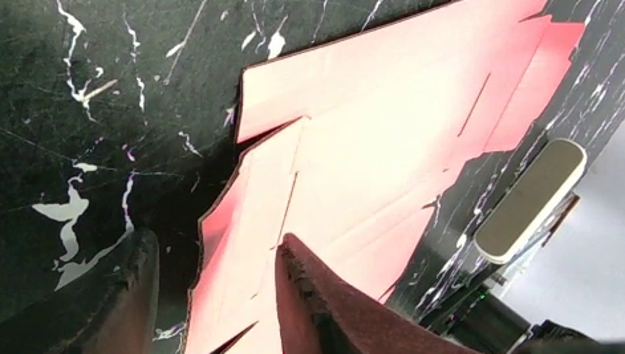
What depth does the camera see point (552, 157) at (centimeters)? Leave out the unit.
46.2

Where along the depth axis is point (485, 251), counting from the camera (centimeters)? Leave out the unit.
46.3

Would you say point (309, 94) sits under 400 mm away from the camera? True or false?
true

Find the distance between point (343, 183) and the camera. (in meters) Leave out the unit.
0.216

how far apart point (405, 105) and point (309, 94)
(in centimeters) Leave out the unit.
6.2

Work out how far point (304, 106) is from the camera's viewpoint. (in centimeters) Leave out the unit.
16.3

